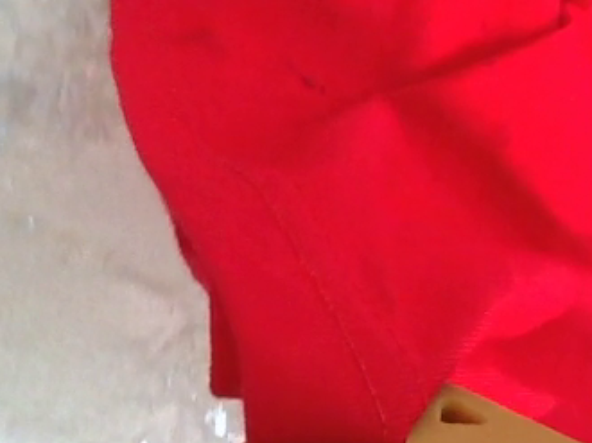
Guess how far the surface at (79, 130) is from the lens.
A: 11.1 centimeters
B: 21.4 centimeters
B
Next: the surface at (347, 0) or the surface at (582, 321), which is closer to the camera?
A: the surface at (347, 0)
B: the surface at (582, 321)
A
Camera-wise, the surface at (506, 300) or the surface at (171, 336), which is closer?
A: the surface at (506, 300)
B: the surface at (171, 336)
B
